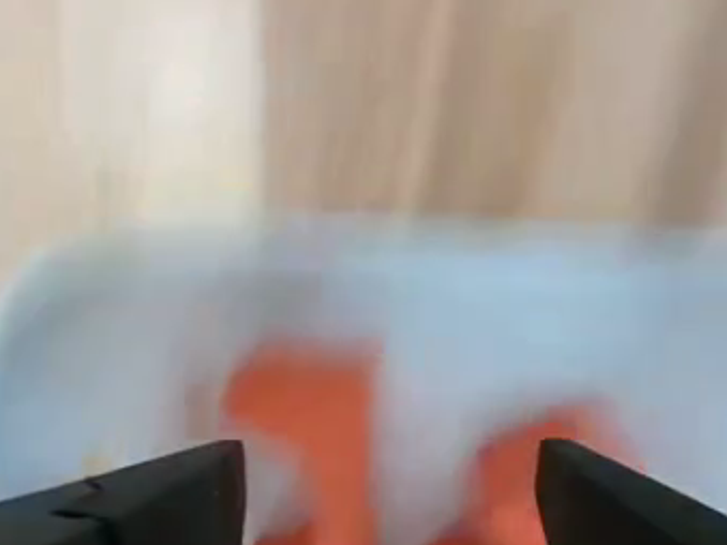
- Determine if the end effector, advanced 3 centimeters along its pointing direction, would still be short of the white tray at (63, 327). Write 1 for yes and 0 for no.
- 1
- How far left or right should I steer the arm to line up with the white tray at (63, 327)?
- Centering the tool tip on the white tray at (63, 327) calls for a sideways translation of 3.0 inches left.
